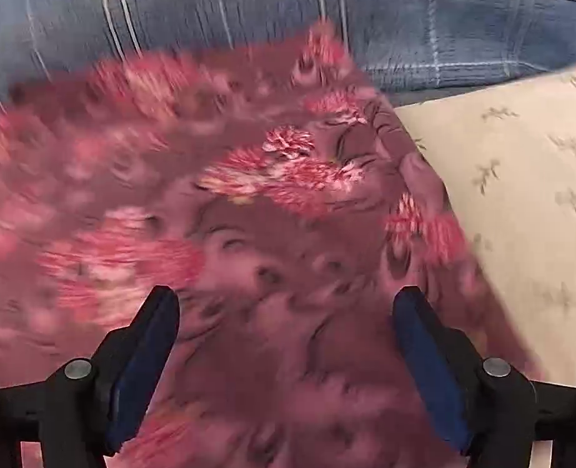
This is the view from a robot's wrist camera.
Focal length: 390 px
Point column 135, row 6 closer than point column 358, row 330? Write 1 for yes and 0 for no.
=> 0
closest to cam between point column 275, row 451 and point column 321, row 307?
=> Point column 275, row 451, it seems.
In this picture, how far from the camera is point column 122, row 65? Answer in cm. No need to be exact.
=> The camera is 23 cm from point column 122, row 65.
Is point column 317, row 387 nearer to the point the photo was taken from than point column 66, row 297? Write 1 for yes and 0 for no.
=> 1
